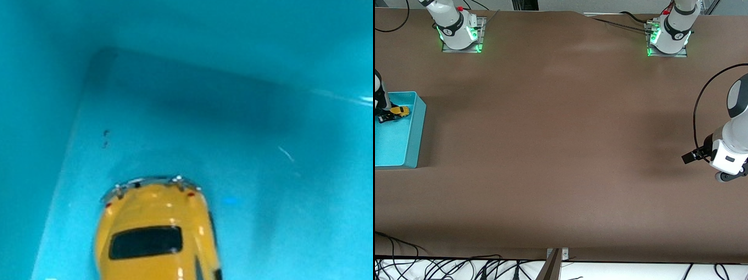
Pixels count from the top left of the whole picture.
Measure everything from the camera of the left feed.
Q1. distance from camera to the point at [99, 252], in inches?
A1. Looks like 7.1 inches.

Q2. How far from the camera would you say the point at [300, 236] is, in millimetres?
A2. I'd say 192 millimetres.

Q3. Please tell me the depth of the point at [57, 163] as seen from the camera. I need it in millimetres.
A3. 203 millimetres from the camera.

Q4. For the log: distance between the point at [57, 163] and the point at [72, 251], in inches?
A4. Straight line: 1.5 inches.

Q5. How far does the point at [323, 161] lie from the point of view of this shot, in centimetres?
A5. Roughly 19.2 centimetres from the viewpoint.

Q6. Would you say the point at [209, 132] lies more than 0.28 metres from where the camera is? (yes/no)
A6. No.

